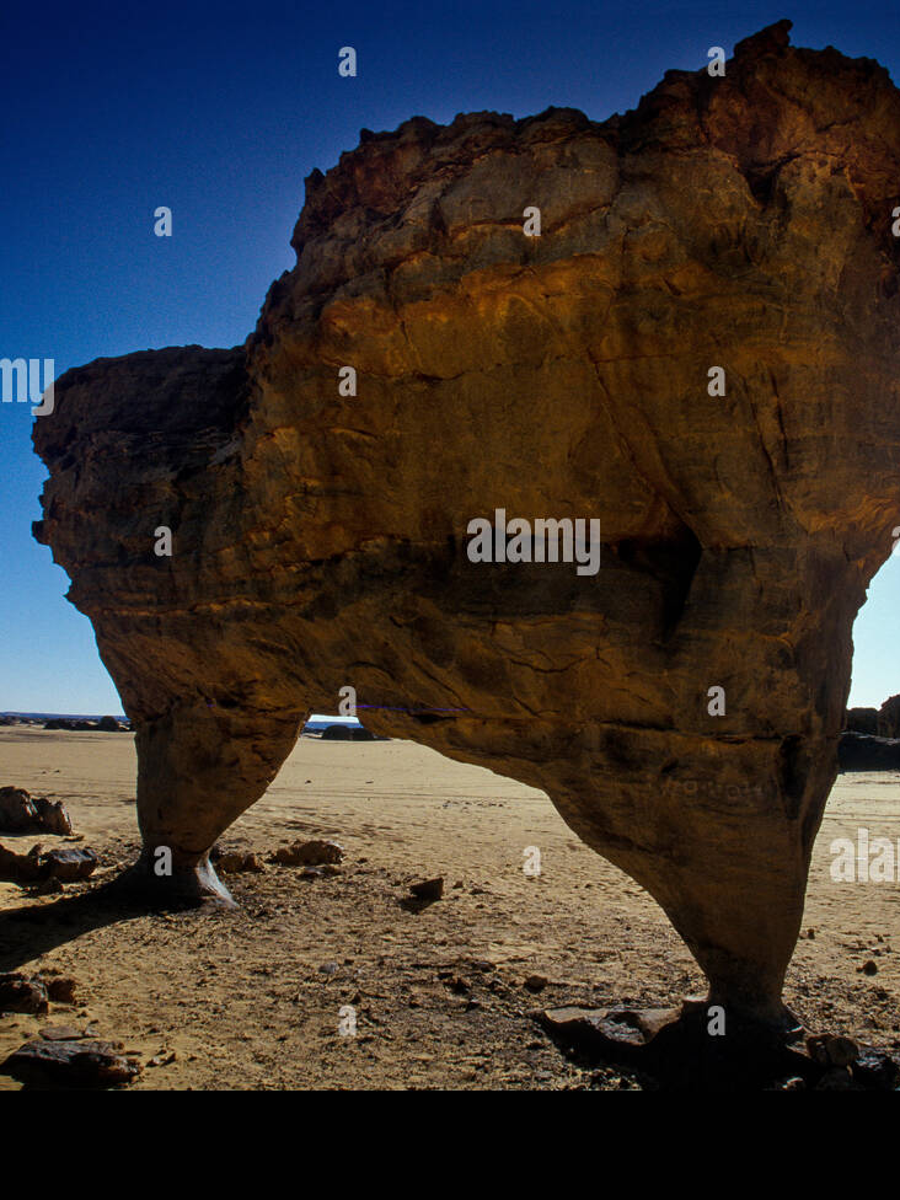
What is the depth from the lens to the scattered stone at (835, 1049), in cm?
494.9
